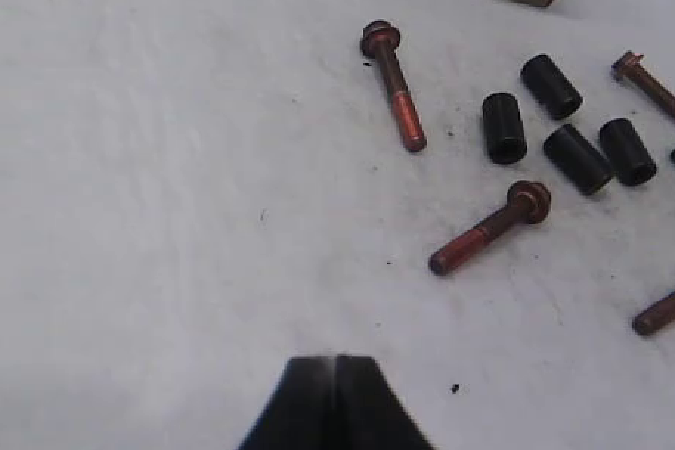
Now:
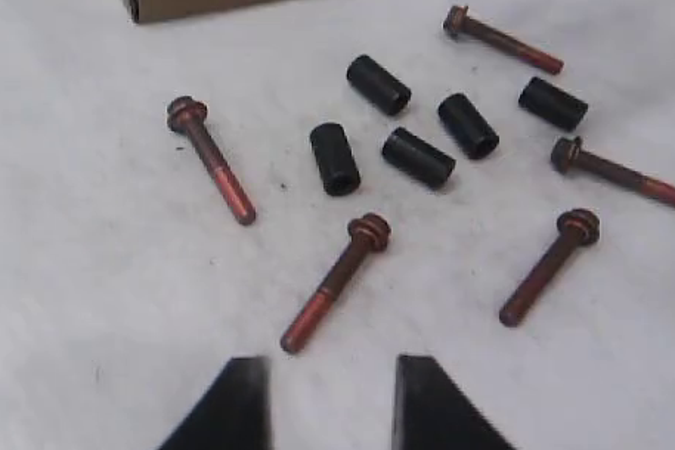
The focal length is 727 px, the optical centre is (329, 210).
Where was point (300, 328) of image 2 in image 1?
[454, 252]
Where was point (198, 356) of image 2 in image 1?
[352, 240]
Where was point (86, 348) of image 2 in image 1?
[252, 191]
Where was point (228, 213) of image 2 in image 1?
[397, 134]
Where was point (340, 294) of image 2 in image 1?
[491, 242]
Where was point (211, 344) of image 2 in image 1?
[364, 236]
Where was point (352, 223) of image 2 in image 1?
[518, 184]
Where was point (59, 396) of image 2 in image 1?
[221, 220]
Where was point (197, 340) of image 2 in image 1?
[352, 226]
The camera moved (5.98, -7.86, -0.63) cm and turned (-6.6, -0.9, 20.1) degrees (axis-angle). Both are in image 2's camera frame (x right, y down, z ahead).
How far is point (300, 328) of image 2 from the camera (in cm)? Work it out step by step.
Same point in image 1: (454, 252)
Lens distortion: small
Corrected for the turn = (454, 252) rotated by (6.6, 0.9, -20.1) degrees = (458, 122)
Parallax in y = 122 - 328 = -206 px
Pixels from centre = 122 - 210 = -88 px
Depth = (focal length × move down - pixels from centre × move ahead) / parallax = (727 × (-7.86) - (-88) × (-0.63)) / (-206) = (-5714.22 - 55.44) / (-206) = -5769.66 / (-206) = 28.0 cm
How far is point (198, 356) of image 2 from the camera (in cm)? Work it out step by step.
Same point in image 1: (352, 240)
Lens distortion: small
Corrected for the turn = (352, 240) rotated by (6.6, 0.9, -20.1) degrees = (358, 146)
Parallax in y = 146 - 356 = -210 px
Pixels from centre = 146 - 210 = -64 px
Depth = (focal length × move down - pixels from centre × move ahead) / parallax = (727 × (-7.86) - (-64) × (-0.63)) / (-210) = (-5714.22 - 40.32) / (-210) = -5754.54 / (-210) = 27.4 cm
